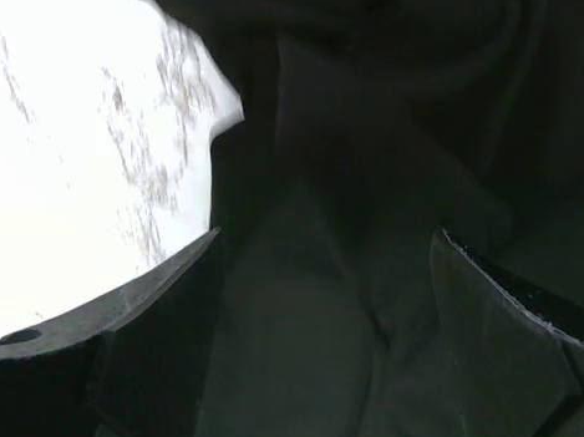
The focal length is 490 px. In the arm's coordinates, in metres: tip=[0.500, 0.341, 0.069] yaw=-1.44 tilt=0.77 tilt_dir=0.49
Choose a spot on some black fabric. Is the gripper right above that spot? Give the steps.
Black fabric: pixel (491, 57)
Going straight down, the gripper lands at: (344, 229)
Offset right in the picture ~ 0.046 m
Offset up in the picture ~ 0.055 m
Picture right, in the arm's axes = (cos(yaw), sin(yaw)) = (cos(-1.44), sin(-1.44)) = (0.130, -0.991)
Picture up, in the arm's axes = (-sin(yaw), cos(yaw)) = (0.991, 0.130)
Move = offset right * picture right + offset up * picture up = 0.046 * (0.130, -0.991) + 0.055 * (0.991, 0.130) = (0.060, -0.038) m
Target = tip + move = (0.500, 0.341) + (0.060, -0.038) = (0.560, 0.303) m
Distance to move = sqrt(0.060**2 + (-0.038)**2) = 0.071 m
Lined up (within 0.02 m)? 0.071 >= 0.02, so no
